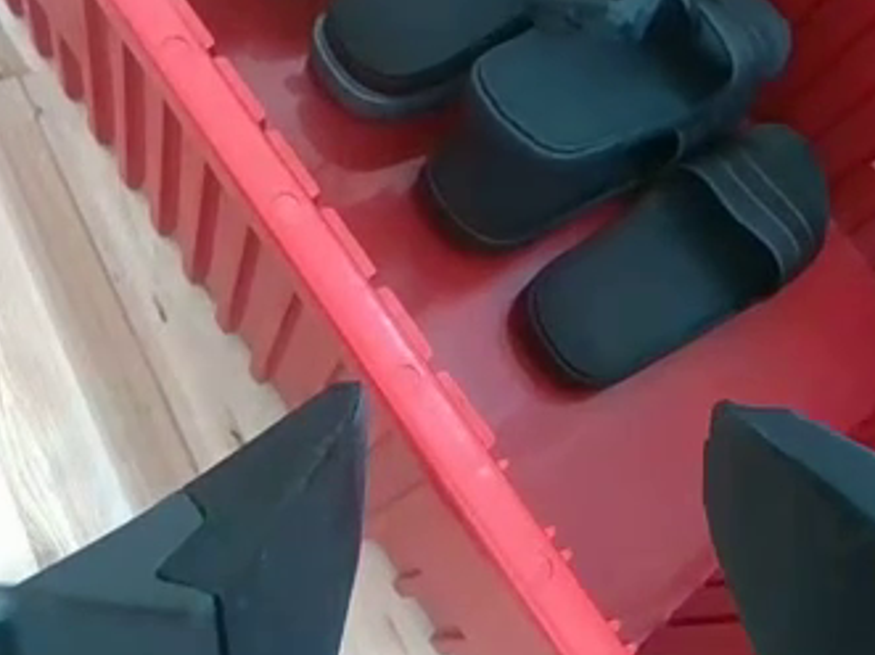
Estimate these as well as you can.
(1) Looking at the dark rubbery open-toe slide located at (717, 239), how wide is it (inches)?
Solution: Roughly 3.4 in.
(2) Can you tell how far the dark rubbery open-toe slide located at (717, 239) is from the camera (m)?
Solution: I'd estimate 0.517 m.
